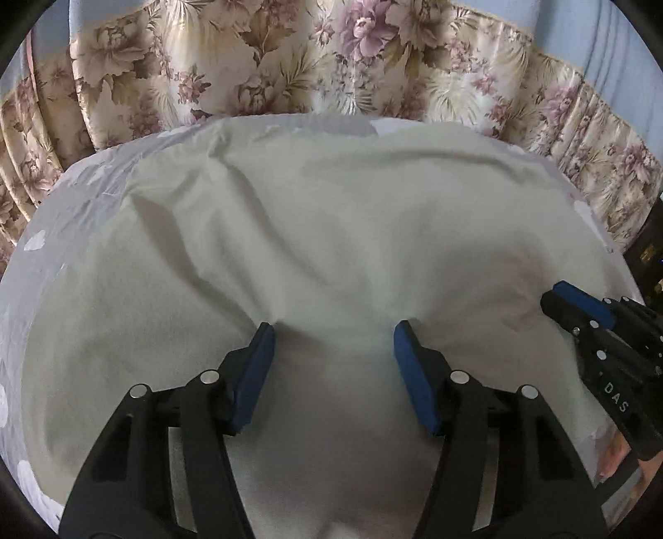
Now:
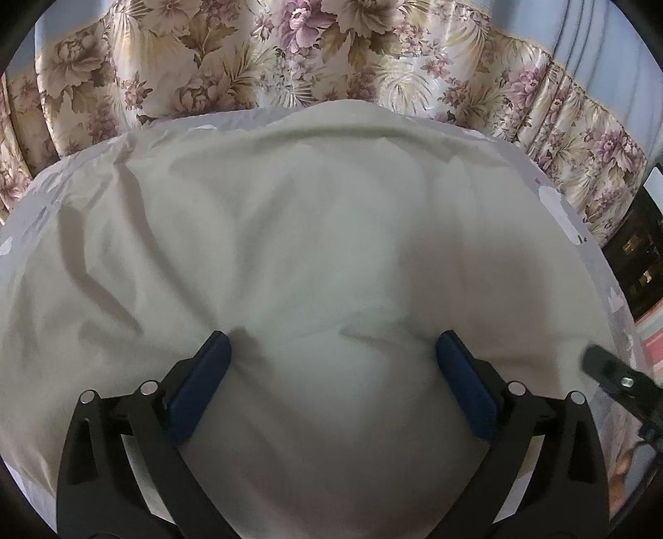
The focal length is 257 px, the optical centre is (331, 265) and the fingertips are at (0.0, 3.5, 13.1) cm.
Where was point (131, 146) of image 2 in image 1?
[227, 139]
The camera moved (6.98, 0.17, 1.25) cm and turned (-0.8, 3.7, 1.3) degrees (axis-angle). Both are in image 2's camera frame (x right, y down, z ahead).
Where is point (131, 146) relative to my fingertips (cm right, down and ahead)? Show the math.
In image 1: (227, 139)
Lens distortion: too large to triangulate
Estimated depth ≈ 13.8 cm
Right of the camera ≈ -15.6 cm
Down from the camera ≈ -9.3 cm
From the fingertips = (right, down, depth) - fingertips = (-15.6, -9.3, 13.8) - (0.0, 3.5, 13.1) = (-15.6, -12.8, 0.7) cm
Between the fingers? no
